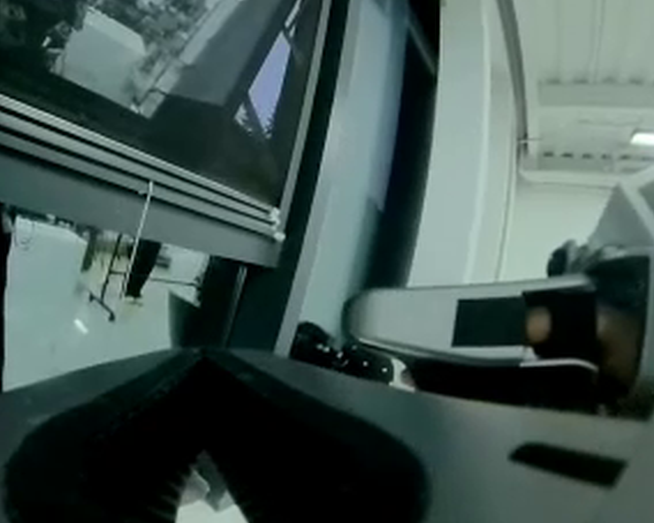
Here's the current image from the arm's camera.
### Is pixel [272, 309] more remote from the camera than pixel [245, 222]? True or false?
true

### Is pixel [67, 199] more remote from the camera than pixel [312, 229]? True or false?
false

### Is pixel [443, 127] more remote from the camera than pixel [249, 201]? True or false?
true

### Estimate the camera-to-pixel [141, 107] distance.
approx. 427 millimetres

